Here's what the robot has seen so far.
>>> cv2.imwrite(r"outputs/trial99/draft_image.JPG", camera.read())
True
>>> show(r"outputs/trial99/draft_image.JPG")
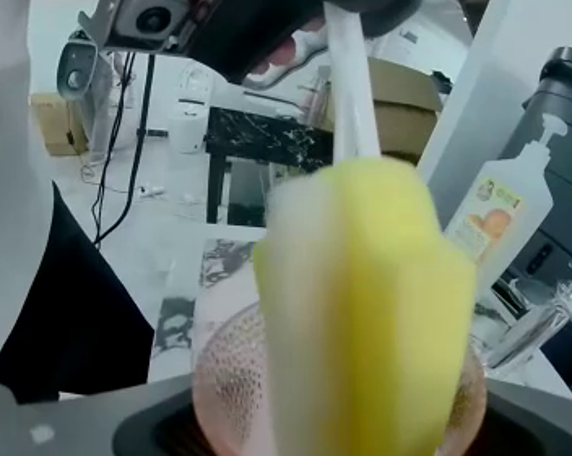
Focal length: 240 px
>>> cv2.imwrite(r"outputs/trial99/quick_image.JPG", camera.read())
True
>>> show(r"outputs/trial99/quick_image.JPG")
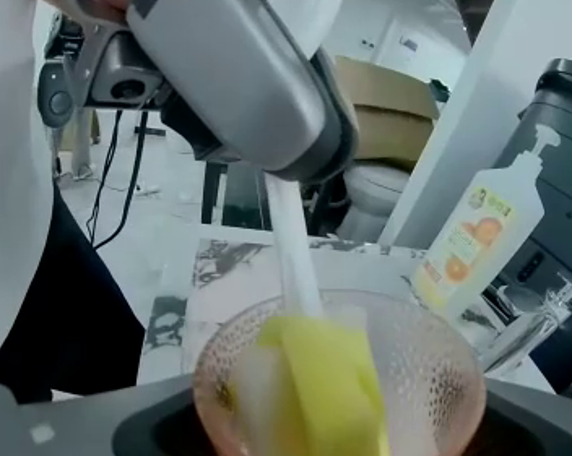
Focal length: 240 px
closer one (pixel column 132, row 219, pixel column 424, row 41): Pixel column 132, row 219.
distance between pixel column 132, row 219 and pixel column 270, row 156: 74.2 inches.
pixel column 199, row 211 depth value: 73.9 inches.
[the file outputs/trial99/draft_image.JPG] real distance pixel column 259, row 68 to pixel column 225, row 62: 0.8 inches.
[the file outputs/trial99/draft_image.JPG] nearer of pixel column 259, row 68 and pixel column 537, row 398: Pixel column 537, row 398.
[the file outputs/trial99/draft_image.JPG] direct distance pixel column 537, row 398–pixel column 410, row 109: 49.3 inches.
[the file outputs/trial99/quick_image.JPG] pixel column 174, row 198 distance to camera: 77.1 inches.
